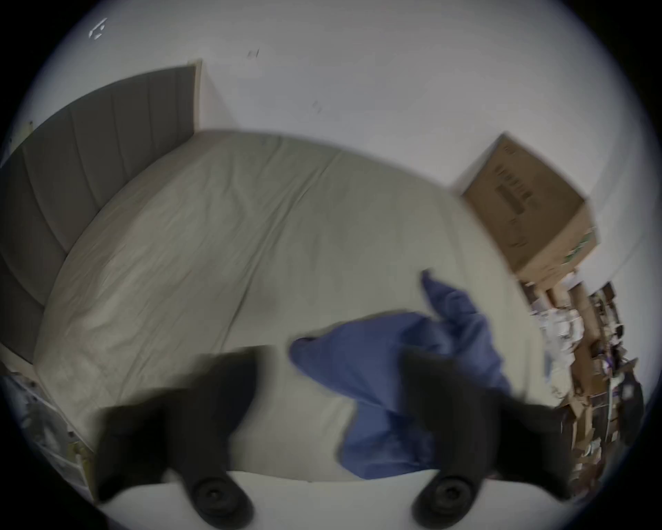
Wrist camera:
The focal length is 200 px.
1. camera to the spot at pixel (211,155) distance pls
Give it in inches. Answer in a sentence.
The spot at pixel (211,155) has a depth from the camera of 18.9 inches.
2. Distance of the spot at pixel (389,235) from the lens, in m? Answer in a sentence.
Seen from the camera, the spot at pixel (389,235) lies at a depth of 0.455 metres.
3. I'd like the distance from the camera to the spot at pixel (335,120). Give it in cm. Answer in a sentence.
The spot at pixel (335,120) is at a depth of 72.5 centimetres.
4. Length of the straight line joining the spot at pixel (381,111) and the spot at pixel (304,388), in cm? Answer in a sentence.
From the spot at pixel (381,111) to the spot at pixel (304,388) it is 99.0 centimetres.
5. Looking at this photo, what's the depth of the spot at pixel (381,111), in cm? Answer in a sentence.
The z-distance from the camera to the spot at pixel (381,111) is 67.5 centimetres.
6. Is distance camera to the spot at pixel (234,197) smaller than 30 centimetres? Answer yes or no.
No.
